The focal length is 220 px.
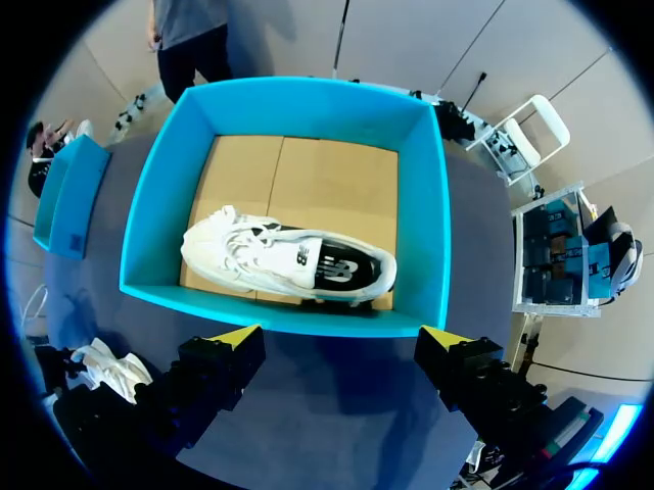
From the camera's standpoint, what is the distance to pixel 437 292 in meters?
0.208

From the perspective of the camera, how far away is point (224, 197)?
0.313 m

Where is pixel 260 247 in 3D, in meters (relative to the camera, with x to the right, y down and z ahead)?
(-0.089, -0.004, 0.225)

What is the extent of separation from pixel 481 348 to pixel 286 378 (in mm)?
310

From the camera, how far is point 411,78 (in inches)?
44.80

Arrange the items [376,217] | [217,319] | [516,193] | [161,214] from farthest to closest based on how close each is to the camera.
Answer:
[516,193], [376,217], [161,214], [217,319]

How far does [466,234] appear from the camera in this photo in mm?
368

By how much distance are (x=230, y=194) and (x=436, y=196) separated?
1.013 feet

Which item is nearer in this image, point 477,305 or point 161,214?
point 161,214

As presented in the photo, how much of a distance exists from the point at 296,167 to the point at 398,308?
10.92 inches

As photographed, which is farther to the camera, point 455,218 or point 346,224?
point 455,218

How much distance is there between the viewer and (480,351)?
6.7 centimetres

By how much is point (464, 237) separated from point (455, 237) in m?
0.024

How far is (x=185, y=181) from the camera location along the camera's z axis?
268 millimetres

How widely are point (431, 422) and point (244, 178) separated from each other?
58.5cm

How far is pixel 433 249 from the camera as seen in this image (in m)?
0.227

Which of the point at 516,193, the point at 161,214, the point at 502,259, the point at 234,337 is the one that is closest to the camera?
the point at 234,337

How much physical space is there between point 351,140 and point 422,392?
0.477 metres

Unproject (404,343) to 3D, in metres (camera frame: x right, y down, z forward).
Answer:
(0.104, 0.153, 0.322)

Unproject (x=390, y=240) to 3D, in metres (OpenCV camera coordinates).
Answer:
(0.080, -0.017, 0.341)

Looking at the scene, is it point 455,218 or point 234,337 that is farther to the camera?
point 455,218

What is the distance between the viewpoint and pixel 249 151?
32.7 cm

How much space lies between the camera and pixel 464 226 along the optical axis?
1.213 feet
